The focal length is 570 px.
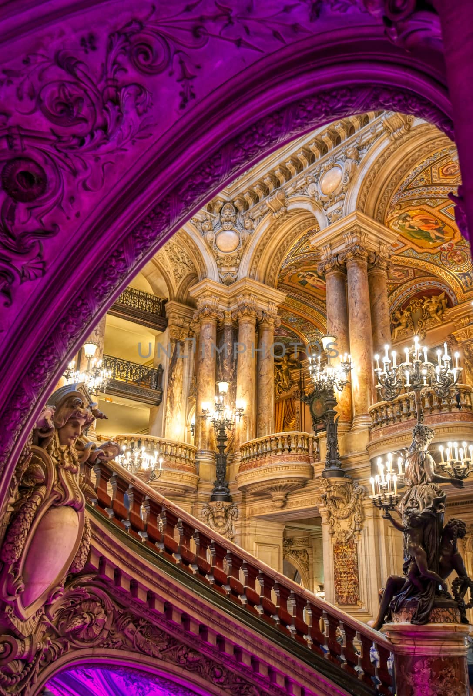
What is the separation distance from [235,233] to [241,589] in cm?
1259

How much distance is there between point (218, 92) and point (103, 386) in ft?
39.1

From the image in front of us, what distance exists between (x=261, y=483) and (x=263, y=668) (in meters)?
8.33

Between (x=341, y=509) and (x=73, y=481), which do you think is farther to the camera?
(x=341, y=509)

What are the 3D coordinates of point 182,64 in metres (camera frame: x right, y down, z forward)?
(-0.24, -1.27, 2.54)

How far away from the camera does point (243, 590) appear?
5293 millimetres

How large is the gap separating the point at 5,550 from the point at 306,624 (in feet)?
10.6

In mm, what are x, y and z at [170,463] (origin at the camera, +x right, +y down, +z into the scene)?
(-1665, 2897, 14234)

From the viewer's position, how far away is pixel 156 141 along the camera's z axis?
9.00 feet

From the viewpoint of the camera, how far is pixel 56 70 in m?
2.48

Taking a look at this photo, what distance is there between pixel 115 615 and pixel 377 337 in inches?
373

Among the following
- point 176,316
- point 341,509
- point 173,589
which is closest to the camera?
point 173,589

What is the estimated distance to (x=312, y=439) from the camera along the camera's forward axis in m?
12.8

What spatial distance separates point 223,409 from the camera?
44.9 feet

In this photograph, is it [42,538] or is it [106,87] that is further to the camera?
[42,538]

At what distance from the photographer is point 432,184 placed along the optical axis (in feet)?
48.3

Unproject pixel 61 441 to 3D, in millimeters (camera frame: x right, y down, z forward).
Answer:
(-1229, 656, 3973)

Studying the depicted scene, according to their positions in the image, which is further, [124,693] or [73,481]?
[124,693]

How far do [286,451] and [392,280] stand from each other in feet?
31.8

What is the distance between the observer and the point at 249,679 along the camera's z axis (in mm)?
4812

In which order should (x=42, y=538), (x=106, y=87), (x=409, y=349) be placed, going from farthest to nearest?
1. (x=409, y=349)
2. (x=42, y=538)
3. (x=106, y=87)

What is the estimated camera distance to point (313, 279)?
20.0 meters

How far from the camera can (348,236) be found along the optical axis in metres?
13.0
